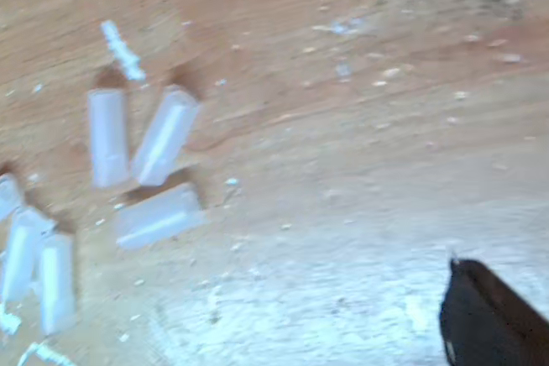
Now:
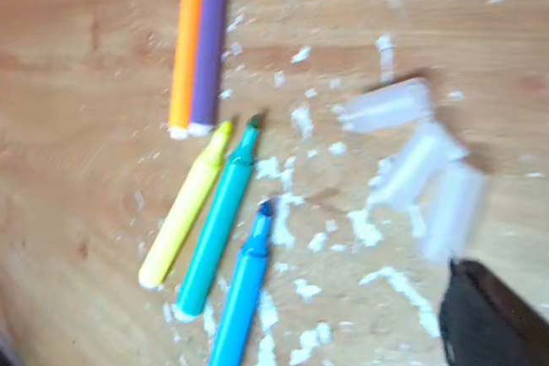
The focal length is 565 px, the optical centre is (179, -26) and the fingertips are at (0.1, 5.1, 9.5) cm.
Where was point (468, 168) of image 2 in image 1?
[58, 235]
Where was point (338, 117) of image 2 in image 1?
out of view
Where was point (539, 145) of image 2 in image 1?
[96, 197]
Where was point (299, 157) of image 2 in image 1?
out of view
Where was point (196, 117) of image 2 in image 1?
out of view
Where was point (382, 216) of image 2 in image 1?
[15, 302]
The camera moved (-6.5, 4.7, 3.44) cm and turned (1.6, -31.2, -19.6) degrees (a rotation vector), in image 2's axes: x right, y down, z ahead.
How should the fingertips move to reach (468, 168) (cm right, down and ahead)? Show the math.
Match in image 1: (58, 235)
Lens distortion: small
Corrected for the turn = (58, 235) rotated by (-1.6, 31.2, 19.6) degrees = (282, 249)
Parallax in x = 282 - 468 = -186 px
Pixels from centre = 282 - 179 = 103 px
Depth = (focal length × move right - pixels from centre × move ahead) / parallax = (565 × (-6.5) - 103 × 3.44) / (-186) = (-3672.5 - 354.32) / (-186) = -4026.82 / (-186) = 21.6 cm
Right of the camera ≈ 11.1 cm
Down from the camera ≈ 6.9 cm
From the fingertips = (right, down, depth) - fingertips = (11.1, 6.9, 21.6) - (0.1, 5.1, 9.5) = (11.0, 1.8, 12.1) cm
Between the fingers? no
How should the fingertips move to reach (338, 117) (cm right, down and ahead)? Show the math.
Match in image 1: out of view, so can't triangulate
Depth ≈ 28.1 cm
Right of the camera ≈ 7.9 cm
Down from the camera ≈ 6.6 cm
From the fingertips = (right, down, depth) - fingertips = (7.9, 6.6, 28.1) - (0.1, 5.1, 9.5) = (7.8, 1.5, 18.6) cm
Between the fingers? no
